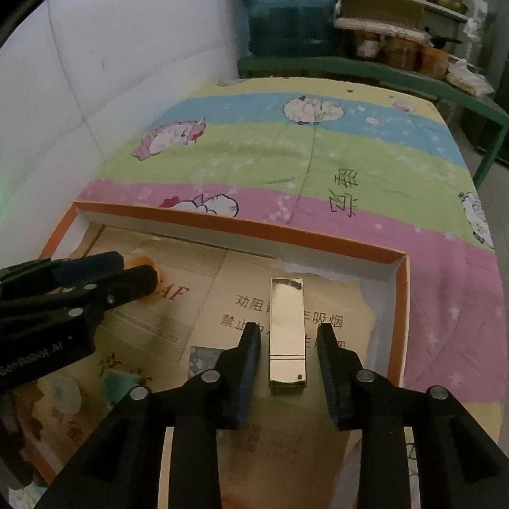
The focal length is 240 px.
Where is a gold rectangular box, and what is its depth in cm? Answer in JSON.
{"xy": [287, 332], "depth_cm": 11.7}
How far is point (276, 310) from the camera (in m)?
0.123
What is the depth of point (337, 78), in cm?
50.6
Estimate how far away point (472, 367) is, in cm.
11.7
